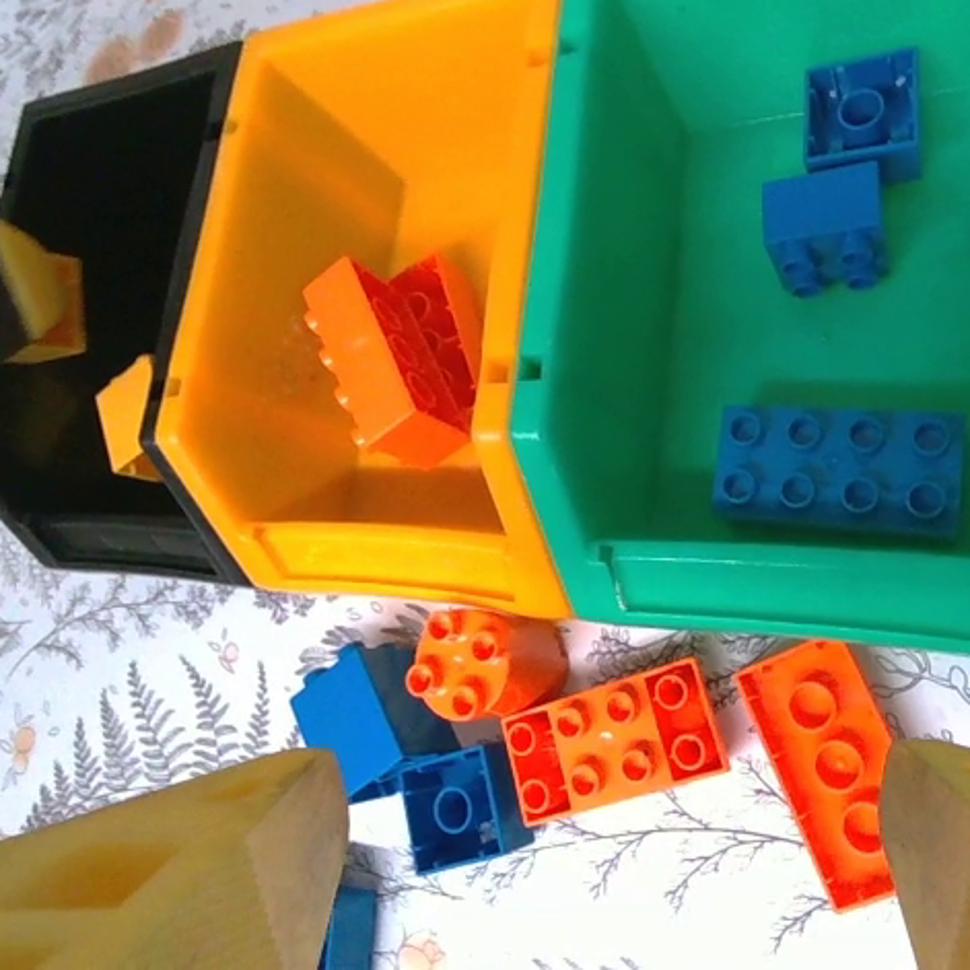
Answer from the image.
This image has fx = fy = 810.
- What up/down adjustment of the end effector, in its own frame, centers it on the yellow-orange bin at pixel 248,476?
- down 3.6 cm
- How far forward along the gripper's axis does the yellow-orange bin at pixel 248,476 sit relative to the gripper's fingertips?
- 16.2 cm
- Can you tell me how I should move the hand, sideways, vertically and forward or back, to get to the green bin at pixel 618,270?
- right 0.4 cm, then up 2.9 cm, then forward 15.3 cm
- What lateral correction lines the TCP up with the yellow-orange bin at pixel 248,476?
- left 11.3 cm
